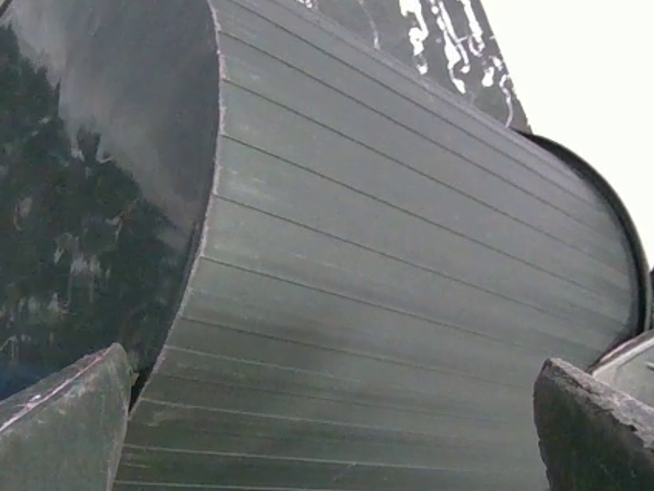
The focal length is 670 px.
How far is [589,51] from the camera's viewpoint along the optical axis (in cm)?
65.6

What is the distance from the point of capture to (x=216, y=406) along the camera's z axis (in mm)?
166

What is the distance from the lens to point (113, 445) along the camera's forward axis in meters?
0.14

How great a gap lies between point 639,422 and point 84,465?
0.312ft

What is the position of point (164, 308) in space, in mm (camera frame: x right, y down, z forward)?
(-38, 15, 156)

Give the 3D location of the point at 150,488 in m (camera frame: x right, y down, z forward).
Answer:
(-0.045, 0.062, 0.166)

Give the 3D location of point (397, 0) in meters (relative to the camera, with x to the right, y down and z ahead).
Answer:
(0.061, -0.210, 0.585)

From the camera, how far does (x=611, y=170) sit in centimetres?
68.4

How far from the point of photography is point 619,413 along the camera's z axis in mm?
104

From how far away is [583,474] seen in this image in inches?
4.51

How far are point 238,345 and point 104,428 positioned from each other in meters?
0.04

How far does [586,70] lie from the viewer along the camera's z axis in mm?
664

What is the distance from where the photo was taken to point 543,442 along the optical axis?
0.456 ft

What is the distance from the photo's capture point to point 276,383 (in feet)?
0.57

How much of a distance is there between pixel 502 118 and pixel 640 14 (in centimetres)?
15.2

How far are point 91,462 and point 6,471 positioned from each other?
0.103 ft
